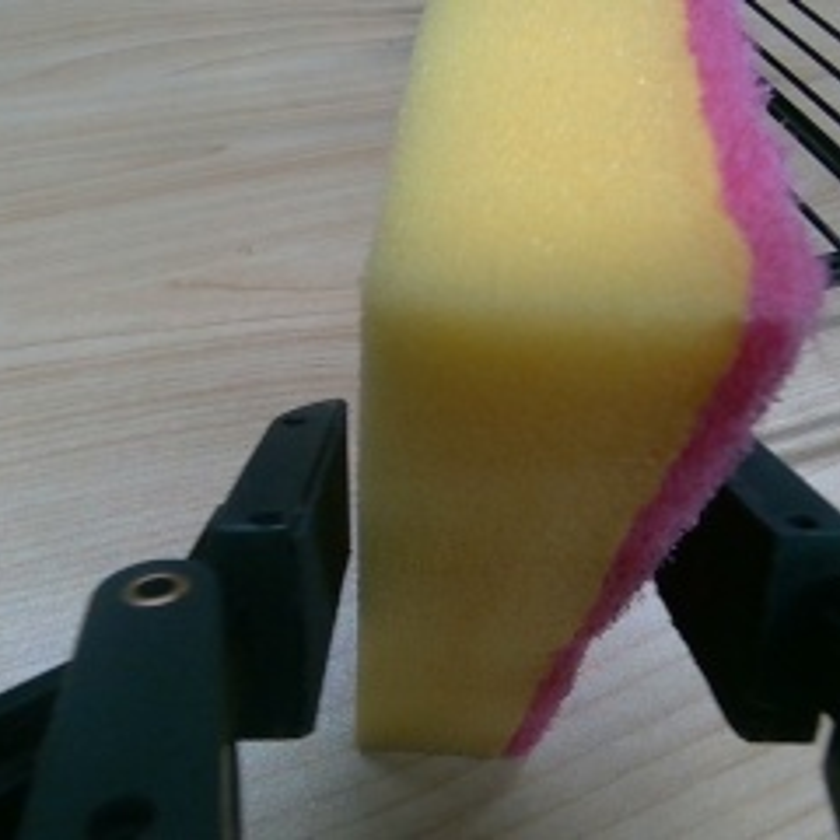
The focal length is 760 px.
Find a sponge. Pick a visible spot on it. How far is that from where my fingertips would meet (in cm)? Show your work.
Where the fingertips would meet: pixel (488, 471), depth ≈ 11.4 cm
Sponge: pixel (596, 281), depth ≈ 5.0 cm
Forward = object depth - fingertip depth = 5.0 - 11.4 = -6.4 cm
Right of the fingertips ≈ 0.2 cm
Down from the fingertips ≈ -1.7 cm
Distance = √(forward² + right² + down²) = √((-6.4)² + 0.2² + (-1.7)²) = 6.6 cm
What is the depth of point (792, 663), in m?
0.075
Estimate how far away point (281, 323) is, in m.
0.192
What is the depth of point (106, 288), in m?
0.195
